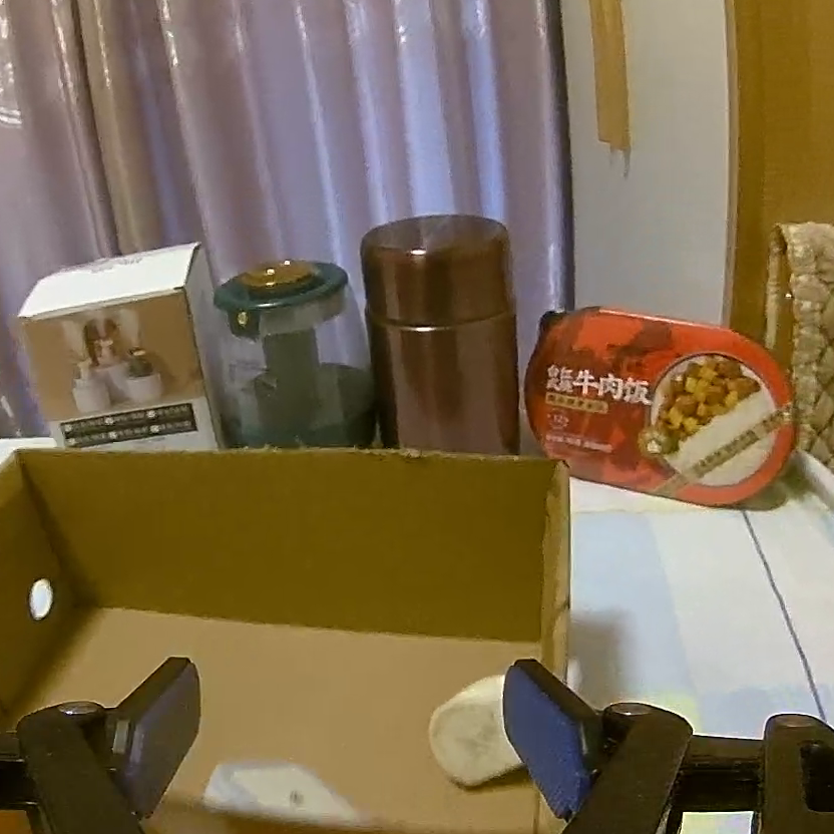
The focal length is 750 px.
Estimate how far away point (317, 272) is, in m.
0.552
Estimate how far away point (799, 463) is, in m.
0.497
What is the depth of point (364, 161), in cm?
129.6
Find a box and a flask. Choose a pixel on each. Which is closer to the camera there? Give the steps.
Box: at (295, 503), depth: about 41.0 cm
Flask: at (440, 338), depth: about 51.6 cm
Depths: 41.0 < 51.6
Answer: box
